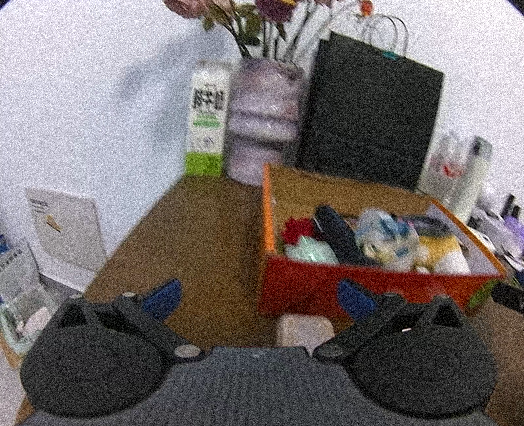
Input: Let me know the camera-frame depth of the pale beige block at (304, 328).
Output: It's roughly 163 millimetres from the lens.
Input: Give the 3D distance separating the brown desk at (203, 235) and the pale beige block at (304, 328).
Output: approx 187 millimetres
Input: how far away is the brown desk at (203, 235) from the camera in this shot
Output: The camera is 306 millimetres from the brown desk at (203, 235).
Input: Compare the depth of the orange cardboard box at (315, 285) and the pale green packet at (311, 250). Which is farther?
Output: The pale green packet is further away.
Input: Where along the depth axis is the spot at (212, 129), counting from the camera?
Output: I'd say 435 millimetres.
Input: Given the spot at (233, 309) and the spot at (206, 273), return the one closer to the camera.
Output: Pretty sure it's the spot at (233, 309).
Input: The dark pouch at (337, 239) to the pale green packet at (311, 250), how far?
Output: Approximately 38 millimetres.
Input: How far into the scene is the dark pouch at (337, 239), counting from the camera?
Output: Looks like 240 millimetres.
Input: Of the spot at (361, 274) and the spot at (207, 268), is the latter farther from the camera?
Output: yes
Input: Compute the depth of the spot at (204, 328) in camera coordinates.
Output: It's 188 millimetres away.
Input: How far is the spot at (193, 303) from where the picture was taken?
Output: Depth: 210 millimetres.
